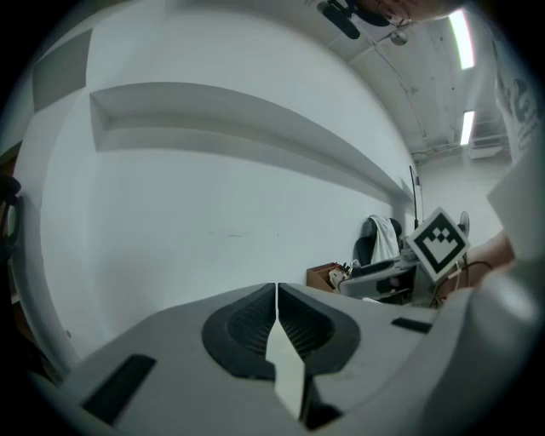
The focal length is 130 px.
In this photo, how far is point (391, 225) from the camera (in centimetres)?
77.8

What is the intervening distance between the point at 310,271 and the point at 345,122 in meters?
0.799

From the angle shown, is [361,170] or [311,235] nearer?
[311,235]

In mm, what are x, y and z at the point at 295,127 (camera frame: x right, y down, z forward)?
(89, -384, 478)

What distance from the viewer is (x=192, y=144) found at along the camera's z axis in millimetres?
389

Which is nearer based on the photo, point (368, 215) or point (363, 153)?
point (363, 153)

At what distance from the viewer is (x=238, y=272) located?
1.478 ft

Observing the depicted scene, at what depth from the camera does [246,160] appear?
481mm

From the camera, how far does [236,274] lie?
447 millimetres

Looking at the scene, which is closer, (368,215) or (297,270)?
(297,270)

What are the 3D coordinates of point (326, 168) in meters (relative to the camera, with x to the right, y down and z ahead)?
(0.305, -0.286, 0.690)

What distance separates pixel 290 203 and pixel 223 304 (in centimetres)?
52.2

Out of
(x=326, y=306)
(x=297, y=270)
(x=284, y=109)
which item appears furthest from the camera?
(x=297, y=270)

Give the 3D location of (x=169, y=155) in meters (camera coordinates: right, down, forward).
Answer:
(-0.370, -0.218, 0.352)

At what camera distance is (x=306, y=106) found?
0.421 meters

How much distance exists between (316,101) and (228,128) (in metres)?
0.410

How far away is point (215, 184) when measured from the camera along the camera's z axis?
42.8 centimetres

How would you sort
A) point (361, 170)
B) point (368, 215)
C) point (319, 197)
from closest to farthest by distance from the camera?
point (319, 197) < point (361, 170) < point (368, 215)

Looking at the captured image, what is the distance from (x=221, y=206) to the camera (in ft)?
1.432

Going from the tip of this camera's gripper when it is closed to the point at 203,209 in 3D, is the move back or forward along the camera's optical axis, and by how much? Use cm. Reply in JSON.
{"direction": "forward", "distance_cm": 29.8}

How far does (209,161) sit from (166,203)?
0.208 metres

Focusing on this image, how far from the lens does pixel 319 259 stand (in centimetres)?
63.9

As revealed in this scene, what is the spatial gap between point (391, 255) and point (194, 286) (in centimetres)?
113.2

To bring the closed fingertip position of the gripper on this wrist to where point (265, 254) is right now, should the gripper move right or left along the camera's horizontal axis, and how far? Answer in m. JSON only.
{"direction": "left", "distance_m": 0.044}

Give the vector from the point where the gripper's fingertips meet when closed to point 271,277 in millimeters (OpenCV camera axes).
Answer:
(-20, 199, 401)

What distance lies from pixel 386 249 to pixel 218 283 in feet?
3.304

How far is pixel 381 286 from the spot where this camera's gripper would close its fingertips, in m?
0.145
